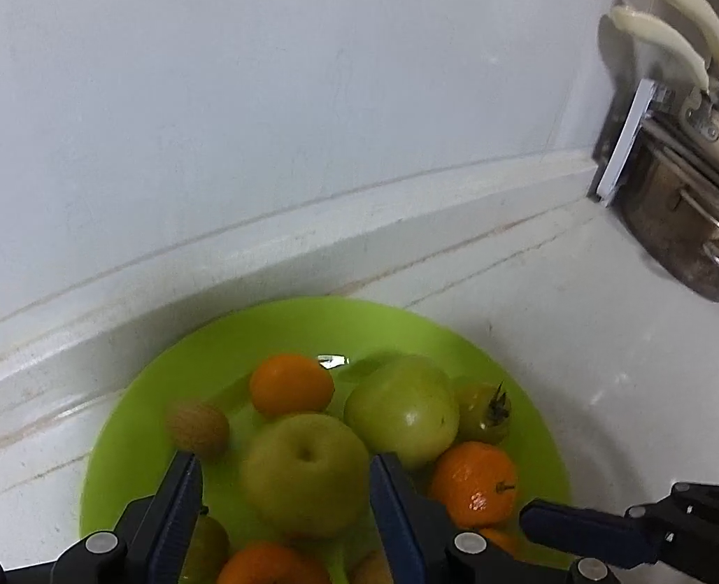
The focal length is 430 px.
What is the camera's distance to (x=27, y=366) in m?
0.149

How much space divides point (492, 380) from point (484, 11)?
0.692ft

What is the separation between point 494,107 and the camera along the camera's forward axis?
273mm

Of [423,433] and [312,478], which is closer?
[312,478]

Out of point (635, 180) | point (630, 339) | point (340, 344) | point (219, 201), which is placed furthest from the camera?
point (635, 180)

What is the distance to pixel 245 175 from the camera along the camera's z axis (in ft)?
0.623

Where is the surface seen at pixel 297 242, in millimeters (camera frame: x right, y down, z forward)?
(-32, -27, 226)

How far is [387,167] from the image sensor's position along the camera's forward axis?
0.247 m

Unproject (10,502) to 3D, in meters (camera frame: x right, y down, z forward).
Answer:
(-0.164, 0.097, 0.136)

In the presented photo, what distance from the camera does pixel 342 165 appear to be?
224 mm

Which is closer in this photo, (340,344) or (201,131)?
(201,131)

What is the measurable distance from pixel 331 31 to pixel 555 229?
0.295 metres

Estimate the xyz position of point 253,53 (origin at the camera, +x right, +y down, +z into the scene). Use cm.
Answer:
(-3.8, -9.9, 15.2)

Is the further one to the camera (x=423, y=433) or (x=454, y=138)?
(x=454, y=138)

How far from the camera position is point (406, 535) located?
0.080 metres

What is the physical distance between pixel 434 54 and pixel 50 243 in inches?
8.35

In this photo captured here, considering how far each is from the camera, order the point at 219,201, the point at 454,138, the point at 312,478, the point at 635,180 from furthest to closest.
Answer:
the point at 635,180
the point at 454,138
the point at 219,201
the point at 312,478

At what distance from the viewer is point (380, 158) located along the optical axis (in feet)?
0.782

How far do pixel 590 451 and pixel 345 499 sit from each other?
16.2 centimetres

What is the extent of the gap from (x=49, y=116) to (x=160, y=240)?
80 mm

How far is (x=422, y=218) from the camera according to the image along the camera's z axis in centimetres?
27.6

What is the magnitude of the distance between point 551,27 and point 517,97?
0.066 meters

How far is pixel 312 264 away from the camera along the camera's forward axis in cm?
23.6
